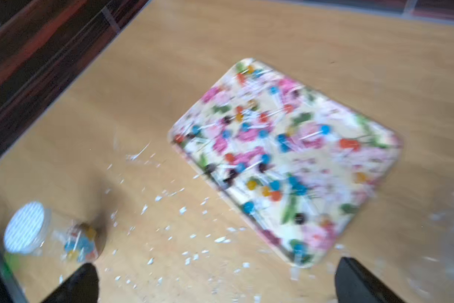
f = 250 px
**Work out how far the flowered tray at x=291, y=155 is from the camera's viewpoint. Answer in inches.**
14.7

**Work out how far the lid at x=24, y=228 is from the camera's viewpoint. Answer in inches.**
12.0

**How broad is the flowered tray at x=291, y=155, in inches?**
12.0

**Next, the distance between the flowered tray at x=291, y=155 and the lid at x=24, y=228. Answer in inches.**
14.3

